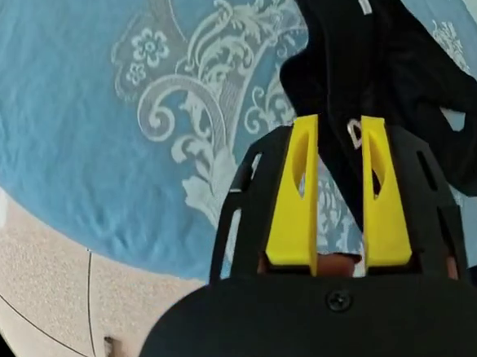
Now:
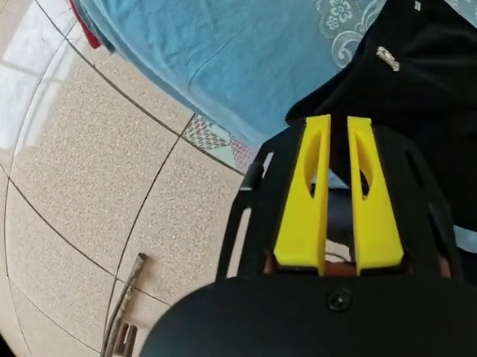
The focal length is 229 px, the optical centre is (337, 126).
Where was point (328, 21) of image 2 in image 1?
[128, 74]
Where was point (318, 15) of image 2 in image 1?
[113, 69]
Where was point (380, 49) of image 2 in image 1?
moved
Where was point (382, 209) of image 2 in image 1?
moved
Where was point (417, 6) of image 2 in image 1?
moved
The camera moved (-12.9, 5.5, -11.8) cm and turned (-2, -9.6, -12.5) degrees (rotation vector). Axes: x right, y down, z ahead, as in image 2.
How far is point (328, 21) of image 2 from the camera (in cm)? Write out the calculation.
In image 1: (128, 74)
Lens distortion: too large to triangulate
Estimated depth ≈ 28.9 cm
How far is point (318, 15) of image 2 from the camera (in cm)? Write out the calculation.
In image 1: (113, 69)
Lens distortion: too large to triangulate
Estimated depth ≈ 28.2 cm
